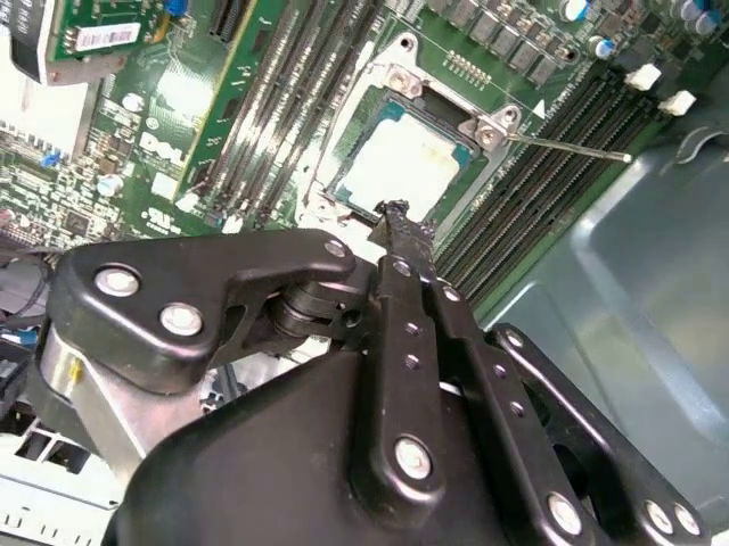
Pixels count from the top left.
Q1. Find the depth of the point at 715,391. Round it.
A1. about 14 centimeters

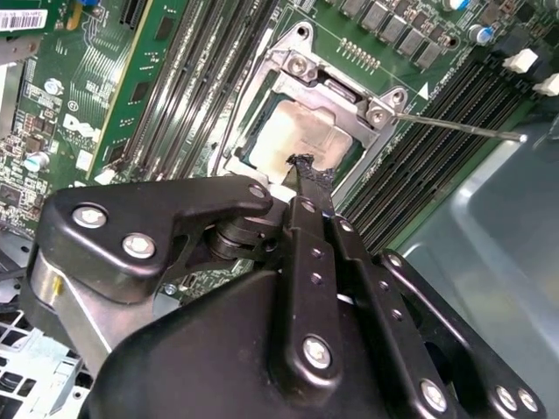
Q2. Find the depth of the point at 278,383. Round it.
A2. about 6 centimeters

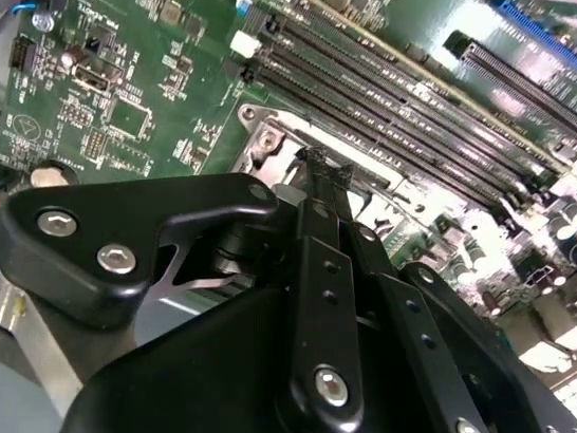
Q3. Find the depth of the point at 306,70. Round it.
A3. about 17 centimeters

